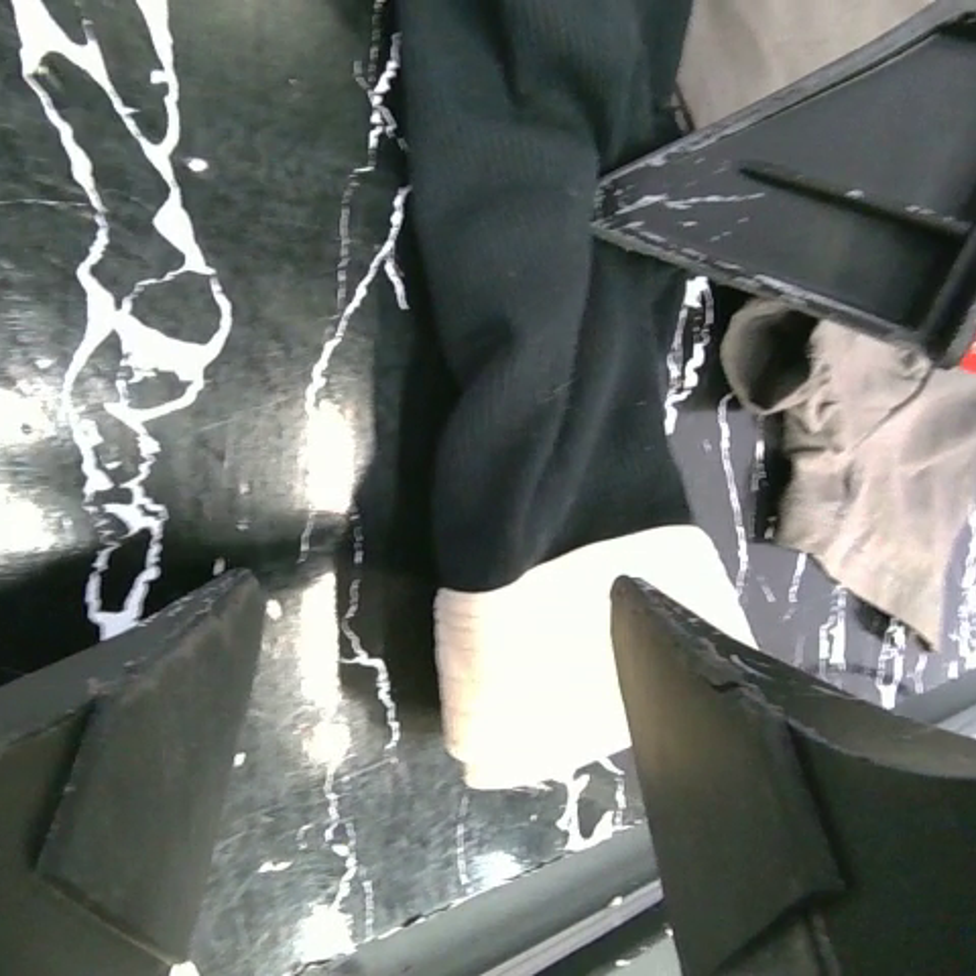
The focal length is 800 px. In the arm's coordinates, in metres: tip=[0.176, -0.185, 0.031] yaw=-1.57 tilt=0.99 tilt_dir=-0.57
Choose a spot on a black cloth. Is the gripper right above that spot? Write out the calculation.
Black cloth: pixel (531, 96)
Spot straight below the gripper: (356, 577)
Error right in the image ≈ 0.033 m
Error up in the image ≈ 0.103 m
Image right, in the arm's axes = (cos(yaw), sin(yaw)) = (cos(-1.57), sin(-1.57)) = (0.001, -1.000)
Image up, in the arm's axes = (-sin(yaw), cos(yaw)) = (1.000, 0.001)
Move = error right × image right + error up × image up = 0.033 × (0.001, -1.000) + 0.103 × (1.000, 0.001) = (0.103, -0.033) m
Target = tip + move = (0.176, -0.185) + (0.103, -0.033) = (0.279, -0.218) m
Length of the move = √(0.103² + (-0.033)²) = 0.108 m
Lined up (within 0.02 m)? 0.108 ≥ 0.02, so no
